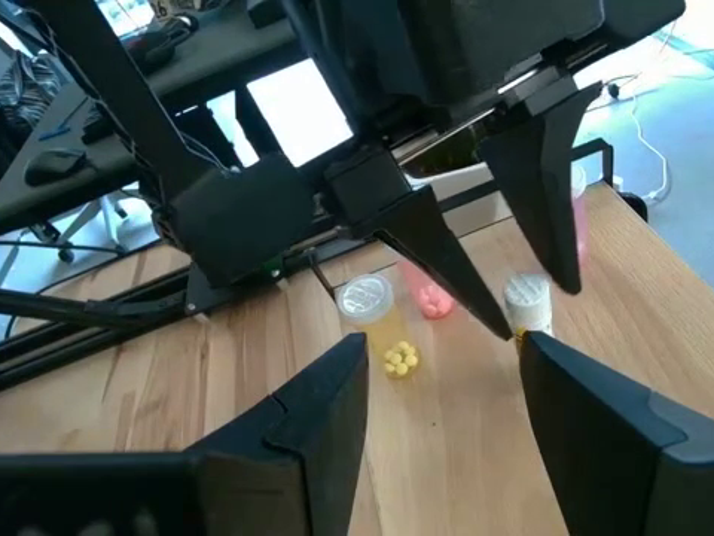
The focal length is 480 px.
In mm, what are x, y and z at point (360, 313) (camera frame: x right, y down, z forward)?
(2, 21, 226)

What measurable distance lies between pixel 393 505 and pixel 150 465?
210 mm

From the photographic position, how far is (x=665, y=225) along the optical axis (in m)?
1.46

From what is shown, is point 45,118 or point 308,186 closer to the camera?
point 308,186

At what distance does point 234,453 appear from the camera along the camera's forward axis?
0.192 ft

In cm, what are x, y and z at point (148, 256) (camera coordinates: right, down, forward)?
(-30.2, -1.6, 73.5)

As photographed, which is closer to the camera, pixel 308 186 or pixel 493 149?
pixel 308 186

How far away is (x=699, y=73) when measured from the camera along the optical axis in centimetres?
188.5

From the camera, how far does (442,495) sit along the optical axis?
216mm

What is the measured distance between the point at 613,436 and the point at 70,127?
3.853 ft

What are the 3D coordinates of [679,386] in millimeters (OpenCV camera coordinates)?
(148, 55, 207)

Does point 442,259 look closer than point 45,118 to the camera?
Yes

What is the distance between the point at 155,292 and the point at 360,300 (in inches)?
19.01

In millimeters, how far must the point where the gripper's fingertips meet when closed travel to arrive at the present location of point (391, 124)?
91

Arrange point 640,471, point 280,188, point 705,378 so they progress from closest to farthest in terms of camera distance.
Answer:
point 640,471 < point 280,188 < point 705,378

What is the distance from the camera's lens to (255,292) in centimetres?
59.5

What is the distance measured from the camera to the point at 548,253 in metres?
0.21

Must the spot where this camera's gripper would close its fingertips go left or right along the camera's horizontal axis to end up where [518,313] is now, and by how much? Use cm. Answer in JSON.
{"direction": "right", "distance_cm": 4.2}

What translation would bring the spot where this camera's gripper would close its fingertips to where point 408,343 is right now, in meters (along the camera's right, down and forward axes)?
(0.008, 0.024, 0.166)

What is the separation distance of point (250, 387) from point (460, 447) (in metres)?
0.31

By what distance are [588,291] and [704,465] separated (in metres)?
0.23

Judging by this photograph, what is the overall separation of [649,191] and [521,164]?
1.67m

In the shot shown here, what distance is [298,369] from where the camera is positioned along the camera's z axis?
0.49 metres

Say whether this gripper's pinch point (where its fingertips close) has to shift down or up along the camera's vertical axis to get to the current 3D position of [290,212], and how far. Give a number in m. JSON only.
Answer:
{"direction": "up", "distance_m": 0.038}

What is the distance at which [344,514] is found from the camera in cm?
8.2

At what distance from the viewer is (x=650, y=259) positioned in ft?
0.84

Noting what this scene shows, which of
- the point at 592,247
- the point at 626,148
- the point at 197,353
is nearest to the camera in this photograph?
the point at 592,247
